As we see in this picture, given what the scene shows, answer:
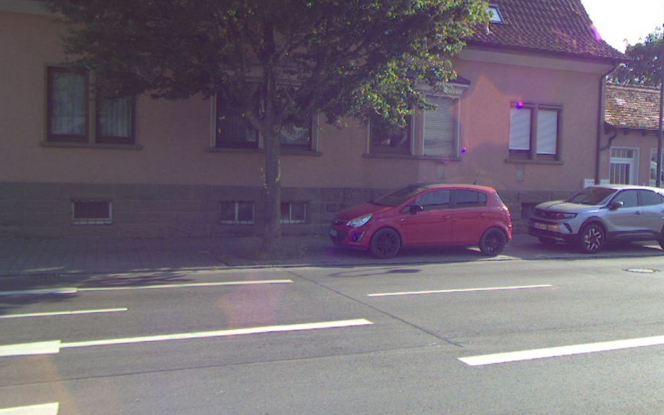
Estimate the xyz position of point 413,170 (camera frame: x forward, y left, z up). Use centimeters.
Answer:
(1645, -213, 91)

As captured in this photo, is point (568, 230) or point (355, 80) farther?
point (568, 230)

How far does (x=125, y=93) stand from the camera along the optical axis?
477 inches

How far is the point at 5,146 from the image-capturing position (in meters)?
14.0

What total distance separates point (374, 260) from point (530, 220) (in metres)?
5.07

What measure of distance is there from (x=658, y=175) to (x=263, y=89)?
16.1m

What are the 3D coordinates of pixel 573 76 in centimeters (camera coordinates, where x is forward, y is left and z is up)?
(1800, -700, 364)

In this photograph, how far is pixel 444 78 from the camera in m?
16.5

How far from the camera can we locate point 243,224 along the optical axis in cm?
1528

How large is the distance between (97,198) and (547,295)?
10.4 m

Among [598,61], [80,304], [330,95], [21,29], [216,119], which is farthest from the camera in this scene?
[598,61]

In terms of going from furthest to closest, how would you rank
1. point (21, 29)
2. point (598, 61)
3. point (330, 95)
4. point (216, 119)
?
point (598, 61) → point (216, 119) → point (21, 29) → point (330, 95)

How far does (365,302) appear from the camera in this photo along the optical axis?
26.3 feet

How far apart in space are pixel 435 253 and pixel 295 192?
417 cm

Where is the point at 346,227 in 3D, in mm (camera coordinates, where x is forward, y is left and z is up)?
(12928, -321, -385)

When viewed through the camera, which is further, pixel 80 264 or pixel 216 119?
pixel 216 119

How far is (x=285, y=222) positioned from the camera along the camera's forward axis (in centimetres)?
1564

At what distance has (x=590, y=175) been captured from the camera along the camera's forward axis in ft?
60.7

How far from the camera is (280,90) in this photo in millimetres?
12881

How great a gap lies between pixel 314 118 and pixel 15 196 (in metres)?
6.60

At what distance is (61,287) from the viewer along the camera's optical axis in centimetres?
888

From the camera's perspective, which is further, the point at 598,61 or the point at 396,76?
the point at 598,61

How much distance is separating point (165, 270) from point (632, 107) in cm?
1557
